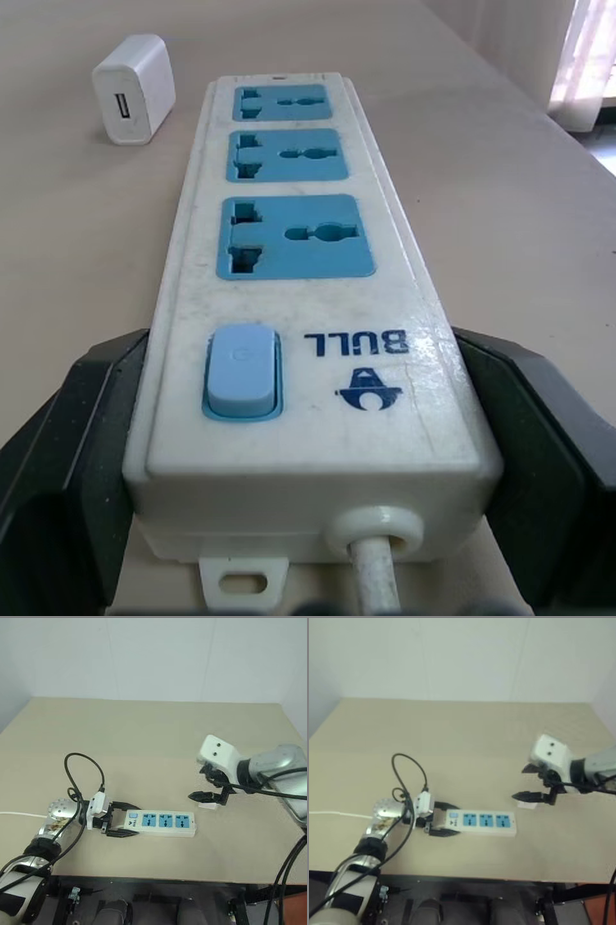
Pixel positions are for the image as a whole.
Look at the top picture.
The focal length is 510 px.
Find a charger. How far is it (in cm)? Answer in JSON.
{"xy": [135, 105], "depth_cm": 21.2}
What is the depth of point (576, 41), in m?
1.050
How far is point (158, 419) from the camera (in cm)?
7.8
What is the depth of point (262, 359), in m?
0.082
